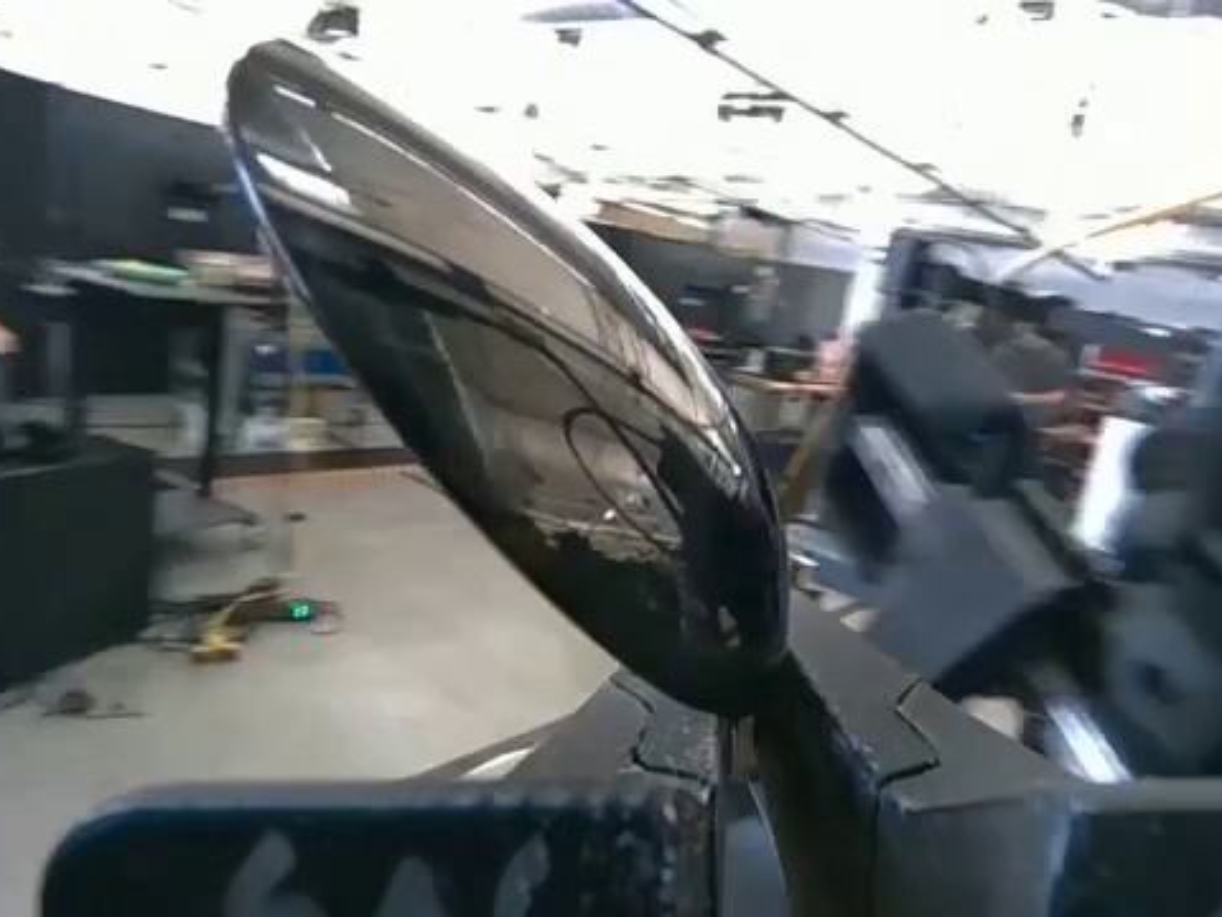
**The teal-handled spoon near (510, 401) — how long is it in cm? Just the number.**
6.9

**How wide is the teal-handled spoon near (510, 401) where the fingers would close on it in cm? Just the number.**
2.5

